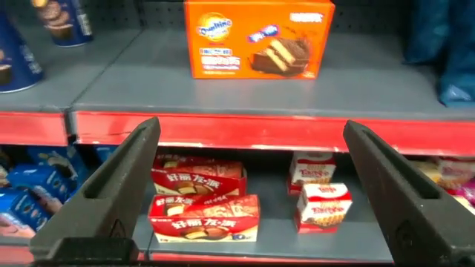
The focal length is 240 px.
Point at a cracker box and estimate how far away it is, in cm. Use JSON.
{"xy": [195, 218], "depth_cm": 50.5}
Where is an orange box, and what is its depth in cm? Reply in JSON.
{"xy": [257, 39], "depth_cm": 30.7}
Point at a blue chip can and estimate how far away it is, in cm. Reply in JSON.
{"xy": [20, 69], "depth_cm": 30.7}
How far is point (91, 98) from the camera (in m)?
0.307
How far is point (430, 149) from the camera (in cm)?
29.6
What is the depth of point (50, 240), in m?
0.061
